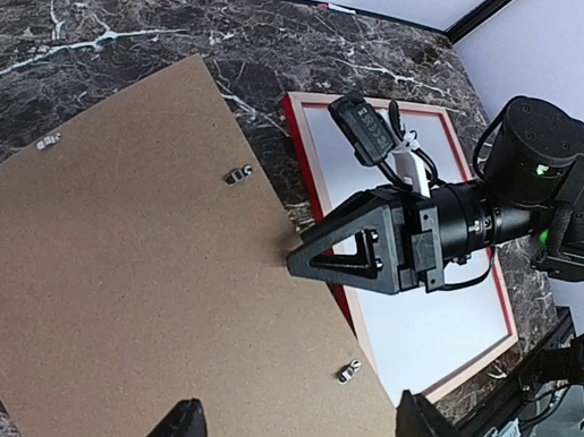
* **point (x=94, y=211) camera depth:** 27.6 centimeters.
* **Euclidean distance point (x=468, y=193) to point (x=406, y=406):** 22.3 centimeters.
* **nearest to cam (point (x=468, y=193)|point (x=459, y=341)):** Point (x=468, y=193).
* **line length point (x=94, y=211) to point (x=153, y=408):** 15.5 centimeters.
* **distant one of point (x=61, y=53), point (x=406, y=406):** Point (x=61, y=53).
